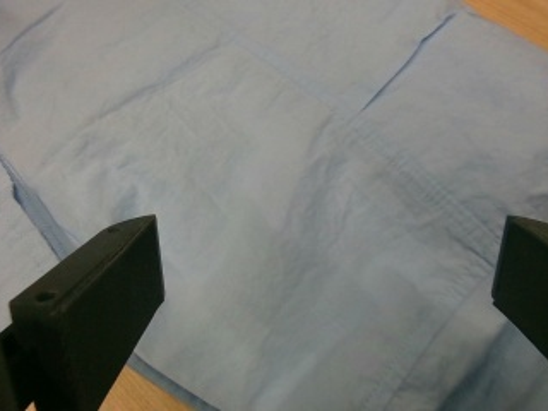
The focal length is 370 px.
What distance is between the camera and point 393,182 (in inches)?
6.04

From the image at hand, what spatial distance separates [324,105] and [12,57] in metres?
0.166

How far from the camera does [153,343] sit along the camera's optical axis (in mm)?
139

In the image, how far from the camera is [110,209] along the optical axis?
6.39 inches

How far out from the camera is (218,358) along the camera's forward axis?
135 millimetres

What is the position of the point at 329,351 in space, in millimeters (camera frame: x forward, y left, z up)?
(133, -20, -53)

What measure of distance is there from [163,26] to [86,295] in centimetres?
18.0

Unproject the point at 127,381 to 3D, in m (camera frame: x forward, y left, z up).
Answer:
(0.135, 0.052, -0.062)

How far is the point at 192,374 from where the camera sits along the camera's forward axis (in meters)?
0.134

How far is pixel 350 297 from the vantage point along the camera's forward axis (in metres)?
0.140

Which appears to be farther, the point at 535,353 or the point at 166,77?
the point at 166,77

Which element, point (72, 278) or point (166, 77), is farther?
point (166, 77)

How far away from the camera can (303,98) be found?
0.176m

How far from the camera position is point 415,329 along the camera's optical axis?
0.134 metres

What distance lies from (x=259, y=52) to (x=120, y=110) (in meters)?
0.074

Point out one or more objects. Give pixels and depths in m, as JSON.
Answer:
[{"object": "fabric", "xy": [276, 129], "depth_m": 0.172}]

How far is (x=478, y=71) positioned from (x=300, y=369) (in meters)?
0.143

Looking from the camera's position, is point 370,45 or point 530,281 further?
point 370,45
